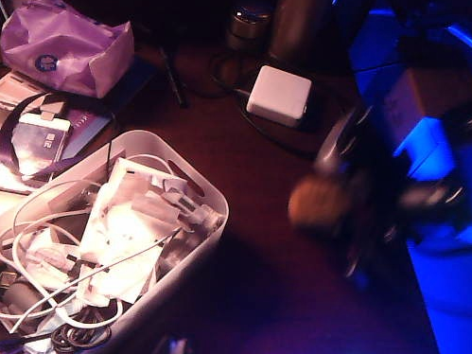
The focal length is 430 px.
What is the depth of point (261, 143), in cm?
59.2
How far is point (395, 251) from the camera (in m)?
0.531
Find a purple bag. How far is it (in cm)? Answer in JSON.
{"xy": [70, 52], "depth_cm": 52.5}
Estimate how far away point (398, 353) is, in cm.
46.5
